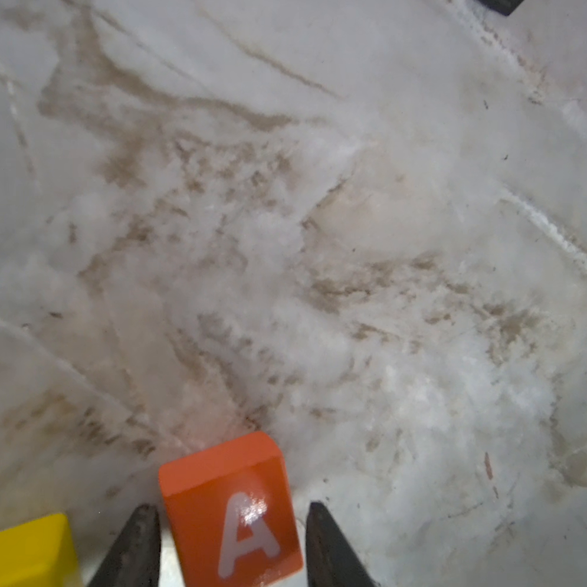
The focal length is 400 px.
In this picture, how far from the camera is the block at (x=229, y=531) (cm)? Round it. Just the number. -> 9
